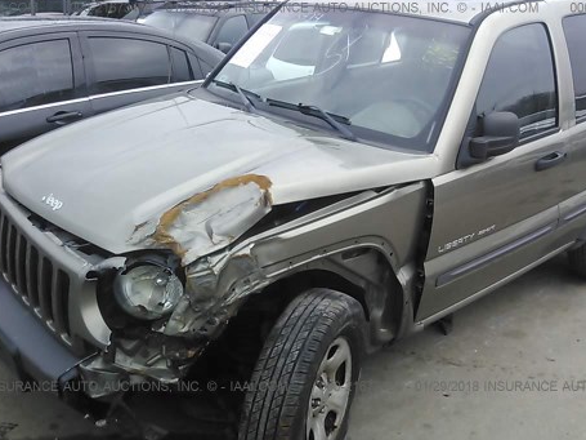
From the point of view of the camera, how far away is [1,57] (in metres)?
4.63

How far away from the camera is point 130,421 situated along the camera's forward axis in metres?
3.22

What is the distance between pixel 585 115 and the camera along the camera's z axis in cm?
401

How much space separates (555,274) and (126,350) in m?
3.74

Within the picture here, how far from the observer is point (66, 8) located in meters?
18.0

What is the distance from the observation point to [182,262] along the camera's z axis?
227 centimetres

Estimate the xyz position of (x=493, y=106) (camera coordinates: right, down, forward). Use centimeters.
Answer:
(97, -55, 335)

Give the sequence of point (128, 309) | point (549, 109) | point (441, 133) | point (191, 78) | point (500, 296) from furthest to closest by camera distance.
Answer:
point (191, 78) > point (500, 296) > point (549, 109) > point (441, 133) > point (128, 309)

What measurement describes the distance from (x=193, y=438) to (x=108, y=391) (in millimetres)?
902

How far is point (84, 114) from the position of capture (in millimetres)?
4937

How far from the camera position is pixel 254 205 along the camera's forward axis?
2437 mm

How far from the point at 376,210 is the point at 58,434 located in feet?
5.74

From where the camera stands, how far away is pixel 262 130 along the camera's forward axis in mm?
3183

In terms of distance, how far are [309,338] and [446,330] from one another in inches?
71.2

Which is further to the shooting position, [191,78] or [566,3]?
[191,78]

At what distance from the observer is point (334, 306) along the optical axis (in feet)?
8.77

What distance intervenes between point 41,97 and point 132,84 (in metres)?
0.75

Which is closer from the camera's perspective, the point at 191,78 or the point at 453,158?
the point at 453,158

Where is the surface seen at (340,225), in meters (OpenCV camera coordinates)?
(0.19, 0.02, 2.68)

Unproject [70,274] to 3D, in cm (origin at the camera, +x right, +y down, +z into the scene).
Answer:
(-77, 19, 241)

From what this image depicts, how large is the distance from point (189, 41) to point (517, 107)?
10.6 feet

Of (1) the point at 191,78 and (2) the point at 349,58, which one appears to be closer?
(2) the point at 349,58

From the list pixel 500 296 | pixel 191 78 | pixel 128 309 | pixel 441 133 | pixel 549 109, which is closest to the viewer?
pixel 128 309
